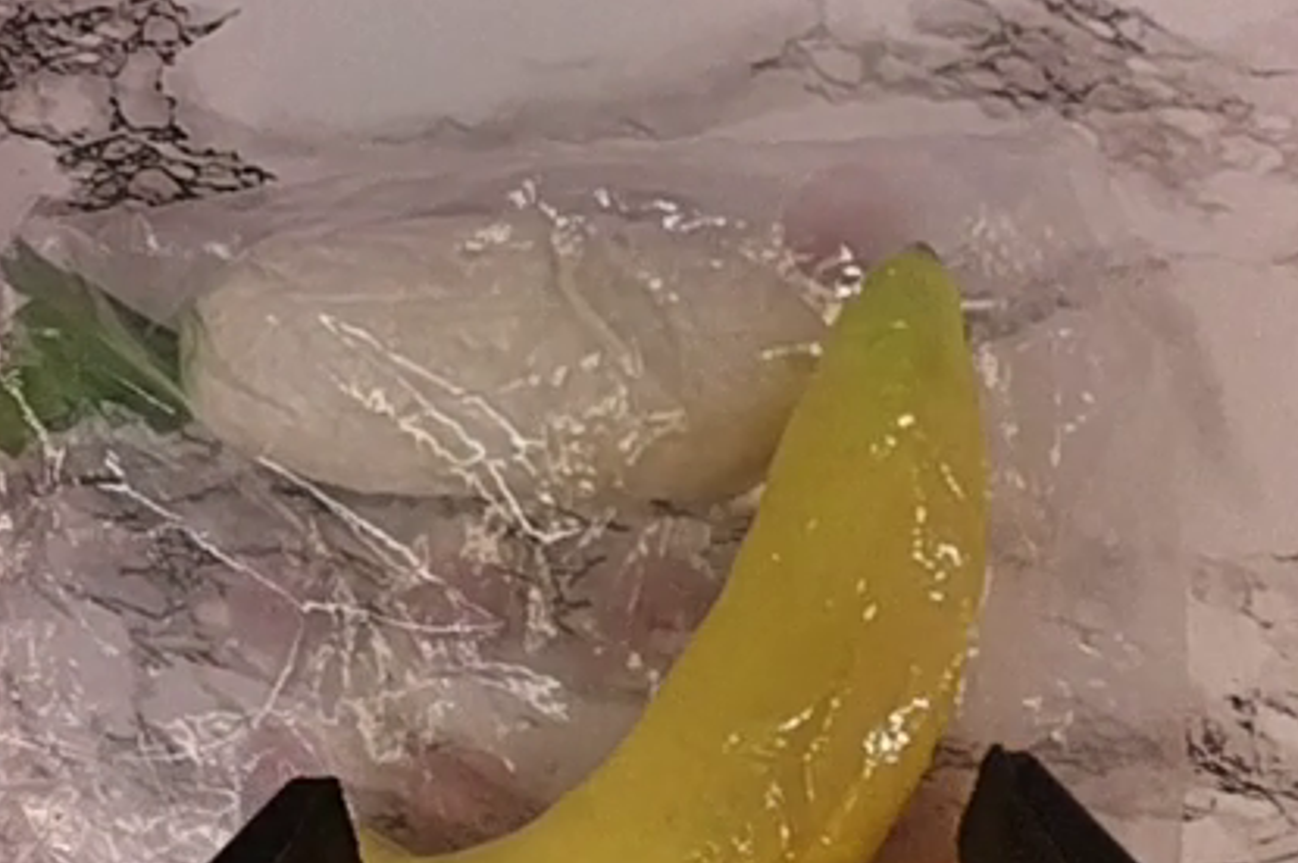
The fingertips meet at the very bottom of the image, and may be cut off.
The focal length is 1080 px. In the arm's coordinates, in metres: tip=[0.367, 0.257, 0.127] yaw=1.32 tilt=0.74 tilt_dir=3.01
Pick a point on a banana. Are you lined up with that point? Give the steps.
Banana: pixel (774, 758)
Spot straight below the gripper: (690, 745)
Offset right in the picture ≈ 0.012 m
Offset up in the picture ≈ -0.002 m
Picture right, in the arm's axes = (cos(yaw), sin(yaw)) = (cos(1.32), sin(1.32)) = (0.248, 0.969)
Picture up, in the arm's axes = (-sin(yaw), cos(yaw)) = (-0.969, 0.248)
Move = offset right * picture right + offset up * picture up = 0.012 * (0.248, 0.969) + (-0.002) * (-0.969, 0.248) = (0.005, 0.011) m
Goal = tip + move = (0.367, 0.257) + (0.005, 0.011) = (0.372, 0.268) m
Length of the move = sqrt(0.005^2 + 0.011^2) = 0.012 m
Lined up (within 0.02 m)? 0.012 < 0.02, so yes
